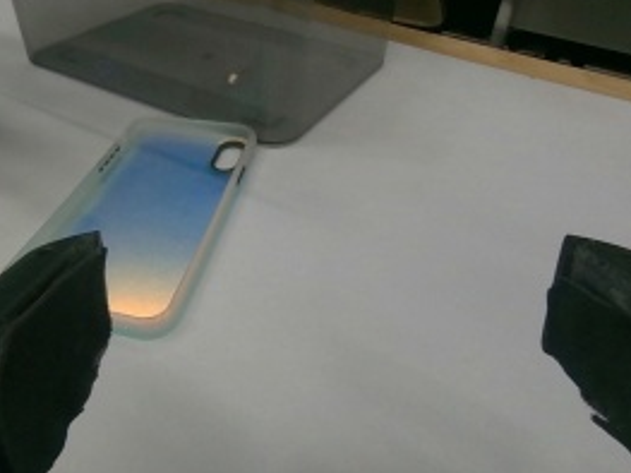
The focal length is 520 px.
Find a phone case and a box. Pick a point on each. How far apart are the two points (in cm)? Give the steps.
Phone case: pixel (152, 198), depth ≈ 26.3 cm
Box: pixel (219, 34), depth ≈ 27.3 cm
Gap in the image plane ≈ 9.2 cm
Depth gap = 27.3 − 26.3 = 1.0 cm
Distance = √(gap in the image plane² + depth gap²) = √(9.2² + 1.0²) = 9.3 cm
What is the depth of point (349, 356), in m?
0.195
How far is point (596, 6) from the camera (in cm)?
149.0
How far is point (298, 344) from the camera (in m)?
0.199
